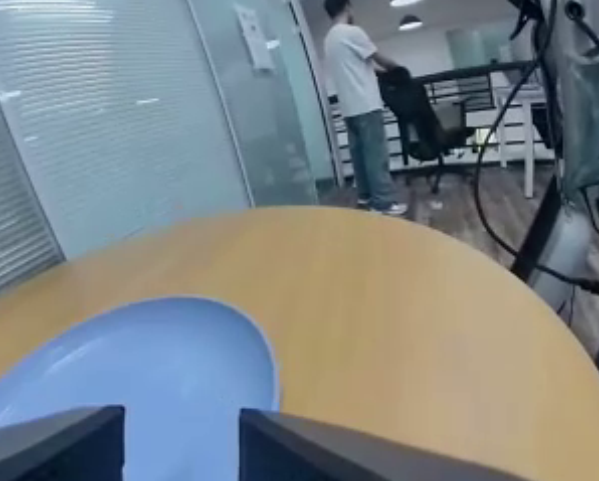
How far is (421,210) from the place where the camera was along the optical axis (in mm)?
2455

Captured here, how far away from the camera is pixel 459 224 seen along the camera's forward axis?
6.946 feet

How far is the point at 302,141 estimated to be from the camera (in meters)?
2.558

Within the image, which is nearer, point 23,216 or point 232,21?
point 23,216

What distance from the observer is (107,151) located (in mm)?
861

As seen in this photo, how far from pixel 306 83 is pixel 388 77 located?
0.906 meters

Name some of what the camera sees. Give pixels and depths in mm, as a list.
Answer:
- plate [123, 373]: 202 mm

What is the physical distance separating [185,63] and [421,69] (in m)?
4.139

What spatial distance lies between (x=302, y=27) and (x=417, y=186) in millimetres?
1967

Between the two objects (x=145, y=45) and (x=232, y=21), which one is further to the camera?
(x=232, y=21)

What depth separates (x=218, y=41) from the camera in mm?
1527

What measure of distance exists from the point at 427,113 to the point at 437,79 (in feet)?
3.684

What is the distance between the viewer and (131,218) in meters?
0.950

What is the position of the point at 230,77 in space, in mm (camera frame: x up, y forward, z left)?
(931, 1607, 338)

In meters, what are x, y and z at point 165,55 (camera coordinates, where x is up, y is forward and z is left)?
(0.834, 1.140, 0.522)

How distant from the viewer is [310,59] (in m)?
3.118

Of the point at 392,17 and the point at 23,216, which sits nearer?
the point at 23,216

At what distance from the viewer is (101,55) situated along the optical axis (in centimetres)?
83.6
